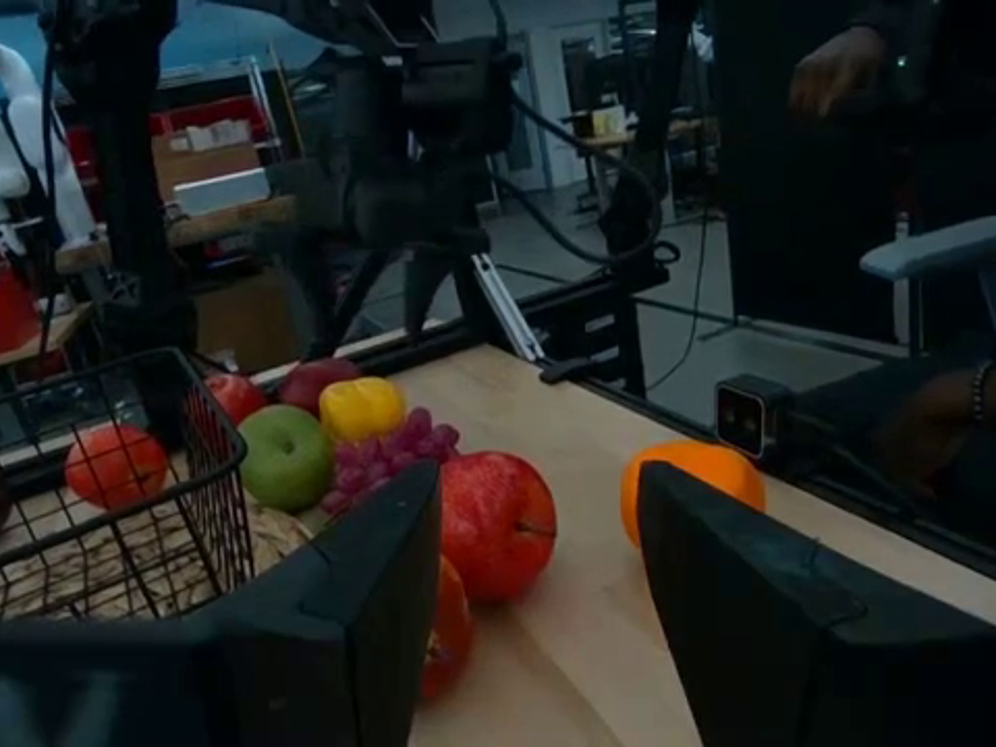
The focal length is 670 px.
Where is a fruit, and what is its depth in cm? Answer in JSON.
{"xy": [496, 536], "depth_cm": 35.4}
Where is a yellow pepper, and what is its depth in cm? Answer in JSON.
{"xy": [364, 405], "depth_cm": 54.5}
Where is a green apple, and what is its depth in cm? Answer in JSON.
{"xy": [289, 447], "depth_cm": 50.8}
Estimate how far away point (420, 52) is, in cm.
46.3
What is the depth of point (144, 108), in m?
0.58
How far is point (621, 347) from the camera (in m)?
0.90
